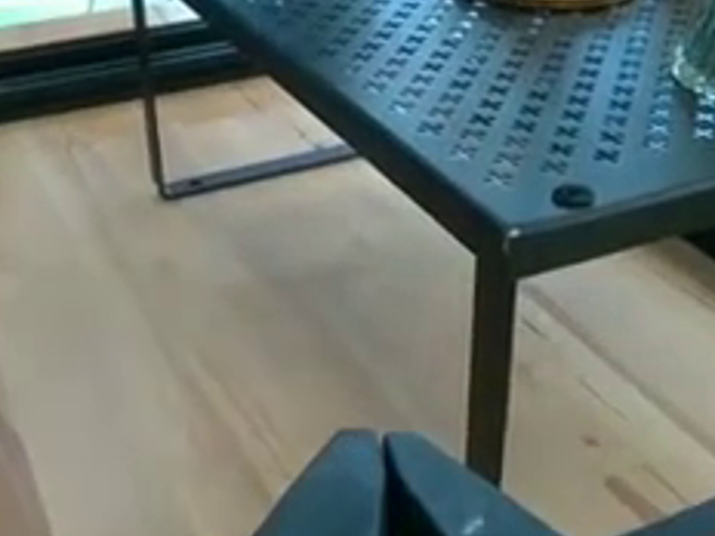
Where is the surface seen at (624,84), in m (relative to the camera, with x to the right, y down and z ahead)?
(0.077, -0.053, 0.297)

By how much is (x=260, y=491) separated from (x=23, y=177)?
277mm

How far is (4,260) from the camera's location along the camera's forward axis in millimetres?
467

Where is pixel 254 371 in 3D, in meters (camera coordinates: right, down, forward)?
(-0.042, 0.042, 0.399)

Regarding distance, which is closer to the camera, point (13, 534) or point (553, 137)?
point (553, 137)

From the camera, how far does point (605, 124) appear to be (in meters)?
0.272

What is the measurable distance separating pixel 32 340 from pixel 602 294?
24.9cm

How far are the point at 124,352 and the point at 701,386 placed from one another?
0.231 metres

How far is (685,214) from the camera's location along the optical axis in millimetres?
242

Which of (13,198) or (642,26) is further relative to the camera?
(13,198)

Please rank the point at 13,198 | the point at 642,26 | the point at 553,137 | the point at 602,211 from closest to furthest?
the point at 602,211 → the point at 553,137 → the point at 642,26 → the point at 13,198

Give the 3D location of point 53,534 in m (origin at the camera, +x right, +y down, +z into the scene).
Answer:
(-0.101, 0.088, 0.323)

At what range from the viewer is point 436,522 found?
3.16 inches

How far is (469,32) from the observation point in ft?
1.106

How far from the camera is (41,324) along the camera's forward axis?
0.424 metres

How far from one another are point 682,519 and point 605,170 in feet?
0.479

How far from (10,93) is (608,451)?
1.384 feet

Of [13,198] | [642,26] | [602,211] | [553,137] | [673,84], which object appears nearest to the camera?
[602,211]

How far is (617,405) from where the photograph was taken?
1.264ft

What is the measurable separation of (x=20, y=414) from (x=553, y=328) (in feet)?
0.722

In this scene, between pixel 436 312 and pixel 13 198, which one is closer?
pixel 436 312

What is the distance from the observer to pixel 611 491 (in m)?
0.346

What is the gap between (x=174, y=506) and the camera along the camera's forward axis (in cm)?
33.5
